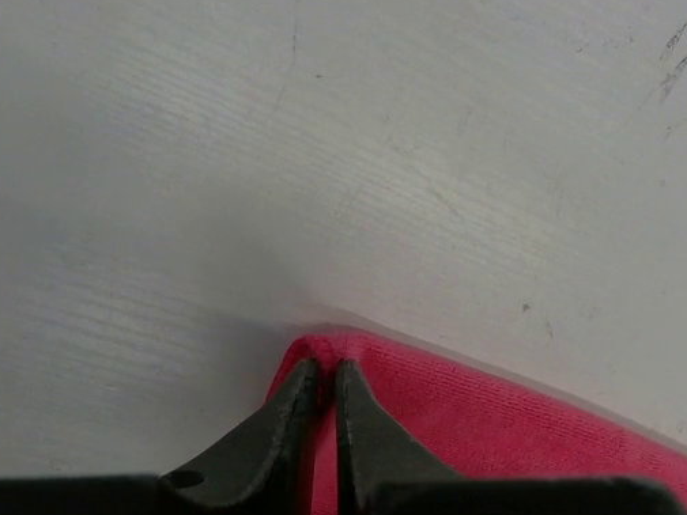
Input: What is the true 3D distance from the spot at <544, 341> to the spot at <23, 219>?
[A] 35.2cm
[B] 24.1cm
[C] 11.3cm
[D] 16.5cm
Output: [D]
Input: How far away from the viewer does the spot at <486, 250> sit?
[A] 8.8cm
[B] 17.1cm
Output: [B]
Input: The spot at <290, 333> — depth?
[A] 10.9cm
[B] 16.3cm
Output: [B]
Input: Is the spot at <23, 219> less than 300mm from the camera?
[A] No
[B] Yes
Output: [B]
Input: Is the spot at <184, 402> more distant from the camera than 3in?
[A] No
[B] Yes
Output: [B]
